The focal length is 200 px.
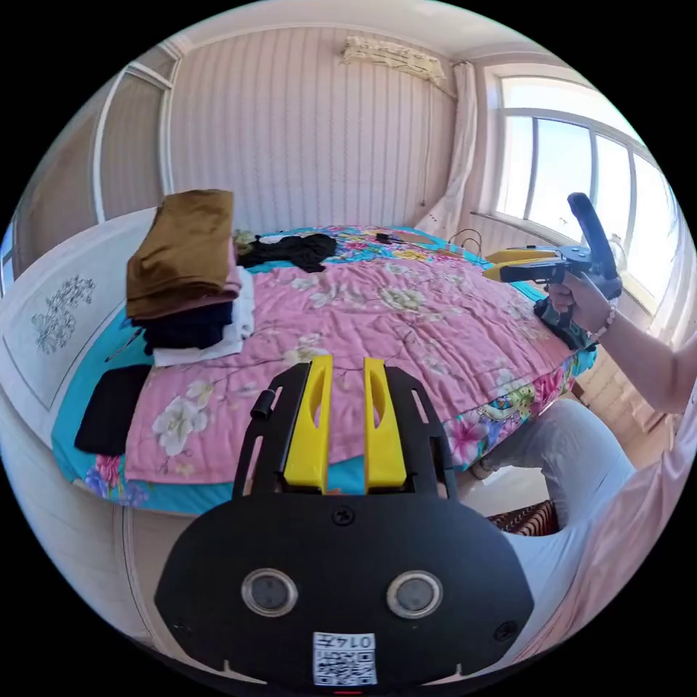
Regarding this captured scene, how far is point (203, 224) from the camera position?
362mm

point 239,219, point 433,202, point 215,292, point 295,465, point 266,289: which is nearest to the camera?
point 295,465

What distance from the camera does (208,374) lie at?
1.369ft

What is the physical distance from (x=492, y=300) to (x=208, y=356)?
1.109 m

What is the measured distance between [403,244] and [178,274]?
1.521 m

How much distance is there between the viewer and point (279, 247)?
116.8 cm

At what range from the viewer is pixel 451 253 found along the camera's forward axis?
1326 mm

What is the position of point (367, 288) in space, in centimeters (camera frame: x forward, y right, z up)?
(79.1, 6.0, 26.5)

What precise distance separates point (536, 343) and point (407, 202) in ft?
7.009

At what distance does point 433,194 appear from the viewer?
72.32 inches

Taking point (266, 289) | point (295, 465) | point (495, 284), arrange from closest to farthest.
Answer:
point (295, 465) < point (266, 289) < point (495, 284)

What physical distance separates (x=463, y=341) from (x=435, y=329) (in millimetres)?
91

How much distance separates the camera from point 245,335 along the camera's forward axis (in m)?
0.521

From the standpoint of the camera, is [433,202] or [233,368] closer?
[233,368]

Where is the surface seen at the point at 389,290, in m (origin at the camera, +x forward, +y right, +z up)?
(0.792, 0.148, 0.261)

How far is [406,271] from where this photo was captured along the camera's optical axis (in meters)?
0.932

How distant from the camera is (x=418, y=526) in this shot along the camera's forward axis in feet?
0.140

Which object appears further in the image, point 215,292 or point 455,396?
point 455,396

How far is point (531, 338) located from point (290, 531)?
883 mm

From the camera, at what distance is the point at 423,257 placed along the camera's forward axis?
121.1cm

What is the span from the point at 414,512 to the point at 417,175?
268.6 cm

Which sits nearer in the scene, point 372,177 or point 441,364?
point 441,364

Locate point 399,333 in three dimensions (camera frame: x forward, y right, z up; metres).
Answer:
(0.580, 0.136, 0.062)
